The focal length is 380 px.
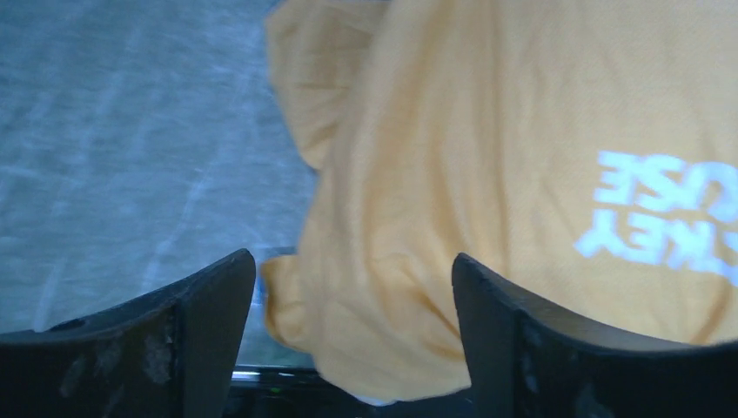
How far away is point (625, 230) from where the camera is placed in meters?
0.183

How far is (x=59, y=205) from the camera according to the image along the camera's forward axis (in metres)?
0.343

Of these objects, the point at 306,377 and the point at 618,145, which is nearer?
the point at 618,145

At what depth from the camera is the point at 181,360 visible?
0.091m

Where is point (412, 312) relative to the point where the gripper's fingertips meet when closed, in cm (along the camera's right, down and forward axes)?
(3.1, 3.8, 5.6)

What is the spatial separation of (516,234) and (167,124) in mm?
314

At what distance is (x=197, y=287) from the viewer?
100mm

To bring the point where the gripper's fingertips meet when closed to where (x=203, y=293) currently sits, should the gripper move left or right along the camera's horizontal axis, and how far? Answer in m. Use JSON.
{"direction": "left", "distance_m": 0.038}

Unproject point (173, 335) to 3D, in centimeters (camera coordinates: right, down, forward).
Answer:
(-4.5, 2.9, 8.7)

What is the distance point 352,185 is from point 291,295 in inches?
6.98

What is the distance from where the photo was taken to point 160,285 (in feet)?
1.185

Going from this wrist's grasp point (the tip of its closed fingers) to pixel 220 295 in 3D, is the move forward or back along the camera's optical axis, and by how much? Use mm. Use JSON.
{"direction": "back", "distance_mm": 36}

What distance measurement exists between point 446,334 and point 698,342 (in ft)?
0.442

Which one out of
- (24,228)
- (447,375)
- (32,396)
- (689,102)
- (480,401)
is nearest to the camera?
(32,396)

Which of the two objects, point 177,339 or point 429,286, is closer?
point 177,339

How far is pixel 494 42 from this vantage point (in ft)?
0.710

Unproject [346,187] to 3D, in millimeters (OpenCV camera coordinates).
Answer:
(-12, -14, 218)

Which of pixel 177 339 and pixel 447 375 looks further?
pixel 447 375

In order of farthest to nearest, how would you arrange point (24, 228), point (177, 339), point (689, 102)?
point (24, 228) > point (689, 102) > point (177, 339)

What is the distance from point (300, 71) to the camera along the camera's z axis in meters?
0.335

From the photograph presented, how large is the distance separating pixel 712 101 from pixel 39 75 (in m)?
0.479

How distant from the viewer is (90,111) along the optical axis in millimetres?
335

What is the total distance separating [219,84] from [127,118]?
0.089m

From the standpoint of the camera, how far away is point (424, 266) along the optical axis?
208 millimetres

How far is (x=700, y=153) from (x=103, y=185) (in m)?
0.434

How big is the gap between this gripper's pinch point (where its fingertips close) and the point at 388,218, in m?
0.071

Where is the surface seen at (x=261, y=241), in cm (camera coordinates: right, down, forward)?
(-10.3, 2.9, 36.5)
